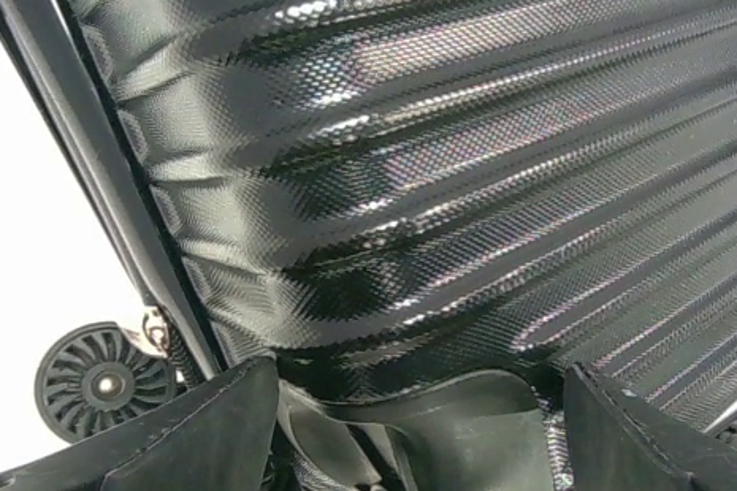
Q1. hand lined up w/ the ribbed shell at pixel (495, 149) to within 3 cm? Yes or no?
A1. no

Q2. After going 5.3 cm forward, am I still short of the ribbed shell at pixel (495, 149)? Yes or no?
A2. no

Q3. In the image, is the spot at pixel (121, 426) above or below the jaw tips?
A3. below

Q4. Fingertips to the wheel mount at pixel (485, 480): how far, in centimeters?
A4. 3.1 cm

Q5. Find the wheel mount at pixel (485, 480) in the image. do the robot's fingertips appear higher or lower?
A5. higher

